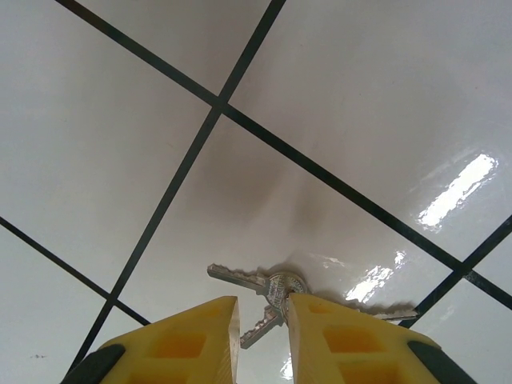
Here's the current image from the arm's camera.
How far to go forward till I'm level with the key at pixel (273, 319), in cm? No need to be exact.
2 cm

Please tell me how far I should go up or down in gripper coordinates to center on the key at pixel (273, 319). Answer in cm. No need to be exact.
Down 3 cm

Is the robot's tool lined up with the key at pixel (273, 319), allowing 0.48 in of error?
No

